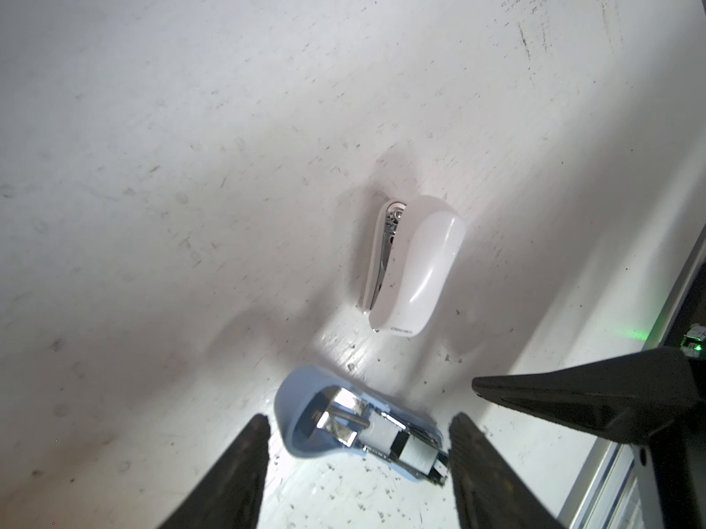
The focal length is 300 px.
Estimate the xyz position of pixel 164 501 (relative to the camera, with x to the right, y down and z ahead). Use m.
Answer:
(-0.074, 0.086, 0.120)

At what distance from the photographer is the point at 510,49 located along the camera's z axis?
0.596 ft

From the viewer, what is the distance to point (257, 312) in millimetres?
129

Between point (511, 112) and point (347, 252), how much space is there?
0.453ft

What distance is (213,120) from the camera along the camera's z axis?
0.390 feet

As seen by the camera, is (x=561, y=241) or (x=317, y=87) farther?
(x=561, y=241)

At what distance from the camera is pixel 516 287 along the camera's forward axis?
0.19 m

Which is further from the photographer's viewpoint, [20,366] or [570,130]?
[570,130]

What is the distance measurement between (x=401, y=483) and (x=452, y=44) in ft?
0.75

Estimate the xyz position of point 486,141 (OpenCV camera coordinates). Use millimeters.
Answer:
(80, -69, 176)

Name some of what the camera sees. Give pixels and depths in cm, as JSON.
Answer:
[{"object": "white stapler", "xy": [413, 266], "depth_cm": 12.0}]

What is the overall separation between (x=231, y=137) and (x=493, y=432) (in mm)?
213

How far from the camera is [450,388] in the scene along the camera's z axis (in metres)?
0.17

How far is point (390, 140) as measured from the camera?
0.15m

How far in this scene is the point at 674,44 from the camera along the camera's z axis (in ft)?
0.85

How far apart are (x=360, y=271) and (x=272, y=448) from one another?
0.08 metres

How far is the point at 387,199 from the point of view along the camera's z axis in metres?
0.15

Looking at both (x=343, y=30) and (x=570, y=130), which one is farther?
(x=570, y=130)
